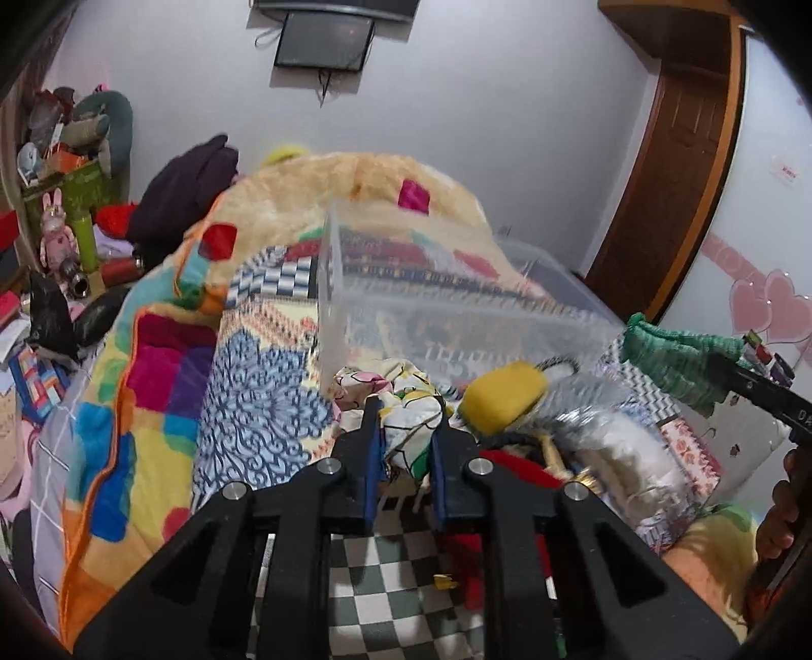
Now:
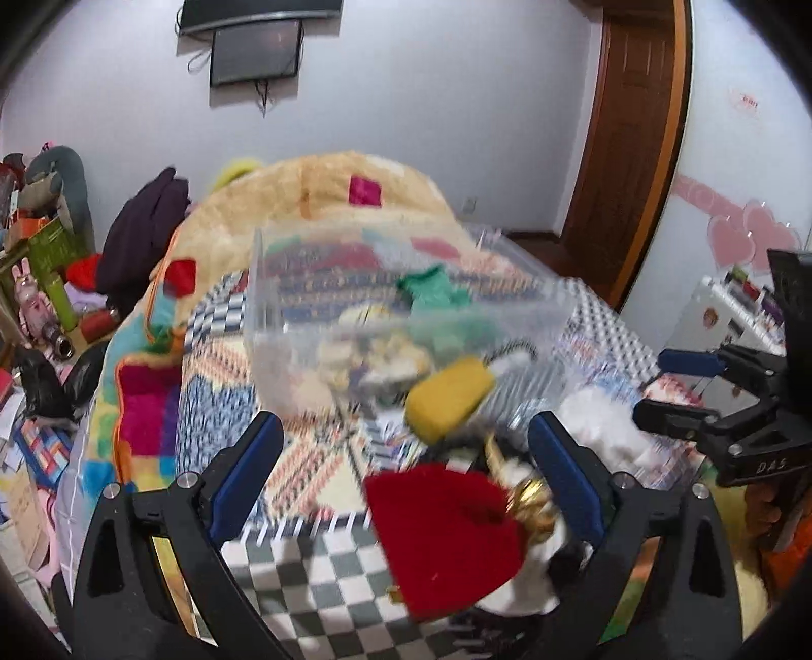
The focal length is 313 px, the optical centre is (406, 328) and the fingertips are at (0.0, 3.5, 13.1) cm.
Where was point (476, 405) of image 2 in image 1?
[534, 403]
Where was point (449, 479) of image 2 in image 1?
[517, 463]
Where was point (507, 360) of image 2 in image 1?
[555, 371]
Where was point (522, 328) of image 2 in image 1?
[567, 346]
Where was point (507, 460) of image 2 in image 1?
[561, 455]
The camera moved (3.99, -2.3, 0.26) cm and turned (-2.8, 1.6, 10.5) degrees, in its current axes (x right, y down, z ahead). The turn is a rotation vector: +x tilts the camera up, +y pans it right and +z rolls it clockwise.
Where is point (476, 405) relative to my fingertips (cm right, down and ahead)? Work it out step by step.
Same point in image 1: (534, 403)
Lens distortion: too large to triangulate
Depth ≈ 18.9 cm
Right of the camera ≈ 4.4 cm
Down from the camera ≈ 4.9 cm
From the fingertips = (right, down, depth) − fingertips = (4.4, 4.9, 18.9) − (0.0, 3.5, 13.1) = (4.4, 1.4, 5.8) cm
Between the fingers? no
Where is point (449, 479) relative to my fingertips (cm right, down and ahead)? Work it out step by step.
Same point in image 1: (517, 463)
Lens distortion: too large to triangulate
Depth ≈ 13.6 cm
Right of the camera ≈ 2.1 cm
Down from the camera ≈ 7.2 cm
From the fingertips = (right, down, depth) − fingertips = (2.1, 7.2, 13.6) − (0.0, 3.5, 13.1) = (2.1, 3.7, 0.5) cm
Between the fingers? no
